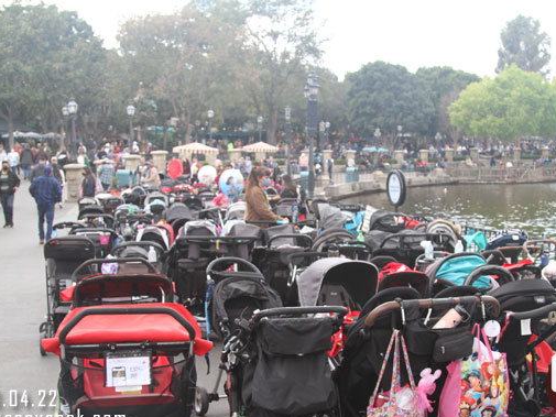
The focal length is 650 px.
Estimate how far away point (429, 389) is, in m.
3.94
